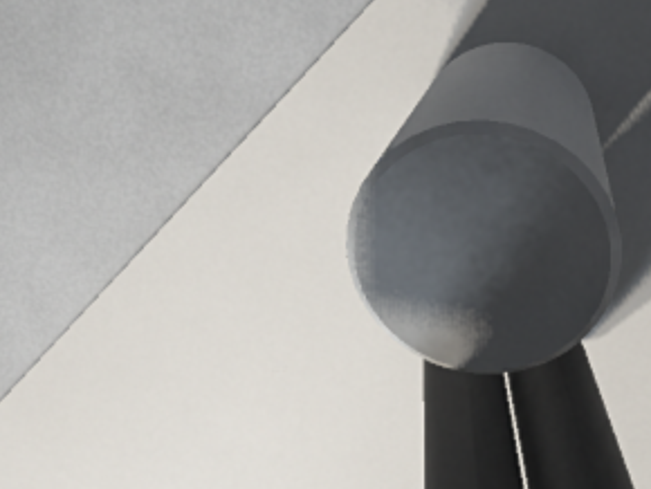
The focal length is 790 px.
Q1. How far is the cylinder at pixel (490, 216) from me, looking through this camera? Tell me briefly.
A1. Estimated at 6.5 centimeters.

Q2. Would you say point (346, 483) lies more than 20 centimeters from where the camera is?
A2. no

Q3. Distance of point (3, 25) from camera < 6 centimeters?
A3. no

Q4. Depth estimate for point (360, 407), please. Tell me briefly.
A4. Looks like 13.0 centimeters.

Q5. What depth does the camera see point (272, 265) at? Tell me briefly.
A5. Estimated at 12.4 centimeters.

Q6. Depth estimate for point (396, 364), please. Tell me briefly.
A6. It's 12.5 centimeters away.

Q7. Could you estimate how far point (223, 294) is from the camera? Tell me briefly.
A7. About 12.8 centimeters.

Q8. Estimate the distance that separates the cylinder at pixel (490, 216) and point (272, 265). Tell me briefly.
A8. Roughly 6.3 centimeters in a straight line.

